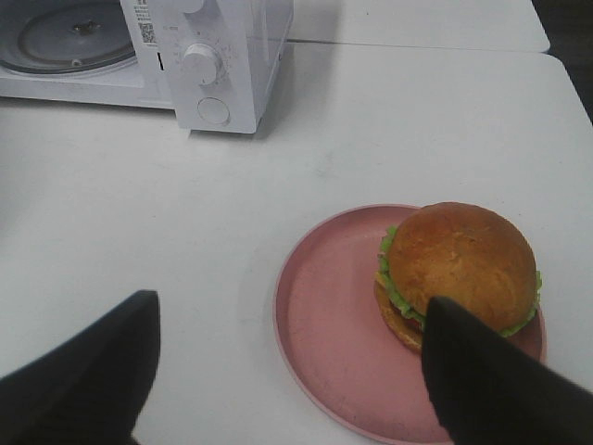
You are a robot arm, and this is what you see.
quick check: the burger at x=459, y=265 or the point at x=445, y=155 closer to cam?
the burger at x=459, y=265
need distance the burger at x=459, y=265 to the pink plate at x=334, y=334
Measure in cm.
12.2 centimetres
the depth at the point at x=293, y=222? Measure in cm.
46.5 centimetres
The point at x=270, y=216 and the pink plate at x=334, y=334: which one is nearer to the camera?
the pink plate at x=334, y=334
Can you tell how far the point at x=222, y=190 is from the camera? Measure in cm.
49.9 centimetres
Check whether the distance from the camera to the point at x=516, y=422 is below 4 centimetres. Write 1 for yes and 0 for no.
0
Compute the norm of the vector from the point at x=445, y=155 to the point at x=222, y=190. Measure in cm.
25.3 centimetres
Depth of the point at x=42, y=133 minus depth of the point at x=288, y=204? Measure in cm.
8.8 centimetres
